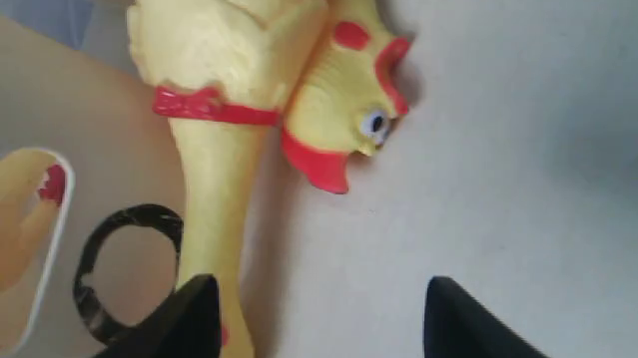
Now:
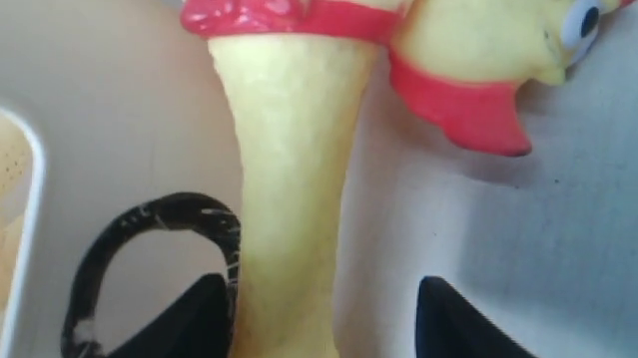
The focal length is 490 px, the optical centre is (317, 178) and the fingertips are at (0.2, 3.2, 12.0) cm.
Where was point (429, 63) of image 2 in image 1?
[300, 136]
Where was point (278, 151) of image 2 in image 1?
[205, 182]
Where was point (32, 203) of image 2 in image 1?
[66, 200]
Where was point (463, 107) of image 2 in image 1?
[317, 163]
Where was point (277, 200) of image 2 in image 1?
[205, 211]
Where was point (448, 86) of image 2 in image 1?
[309, 150]
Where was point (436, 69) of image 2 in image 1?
[303, 140]
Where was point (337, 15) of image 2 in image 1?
[238, 113]
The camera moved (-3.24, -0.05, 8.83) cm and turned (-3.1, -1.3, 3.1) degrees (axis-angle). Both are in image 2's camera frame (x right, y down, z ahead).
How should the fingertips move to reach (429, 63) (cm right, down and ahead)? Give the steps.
In image 1: (300, 136)
Lens distortion: small
Without the rotation = (300, 136) rotated by (3.1, 1.3, -3.1) degrees = (308, 110)
Disparity in x = 308 − 429 = -121 px
Pixels from centre = 308 − 317 = -9 px
Depth = (focal length × move right − pixels from centre × move ahead) / disparity = (490 × (-3.24) − (-9) × 8.83) / (-121) = (-1587.6 − (-79.47)) / (-121) = -1508.13 / (-121) = 12.5 cm
Right of the camera = (x − centre x) × depth / focal length = (429 − 317) × 12.5 / 490 = 2.9 cm
Down from the camera = (y − centre y) × depth / focal length = (63 − 178) × 12.5 / 490 = -2.9 cm
From the fingertips = (right, down, depth) − fingertips = (2.9, -2.9, 12.5) − (0.2, 3.2, 12.0) = (2.7, -6.1, 0.5) cm
Between the fingers? no
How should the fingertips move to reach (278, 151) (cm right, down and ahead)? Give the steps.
In image 1: (205, 182)
Lens distortion: small
Without the rotation = (205, 182) rotated by (3.1, 1.3, -3.1) degrees = (216, 161)
Disparity in x = 216 − 278 = -62 px
Pixels from centre = 216 − 317 = -101 px
Depth = (focal length × move right − pixels from centre × move ahead) / disparity = (490 × (-3.24) − (-101) × 8.83) / (-62) = (-1587.6 − (-891.83)) / (-62) = -695.77 / (-62) = 11.2 cm
Right of the camera = (x − centre x) × depth / focal length = (278 − 317) × 11.2 / 490 = -0.9 cm
Down from the camera = (y − centre y) × depth / focal length = (151 − 178) × 11.2 / 490 = -0.6 cm
From the fingertips = (right, down, depth) − fingertips = (-0.9, -0.6, 11.2) − (0.2, 3.2, 12.0) = (-1.1, -3.8, -0.8) cm
Between the fingers? no
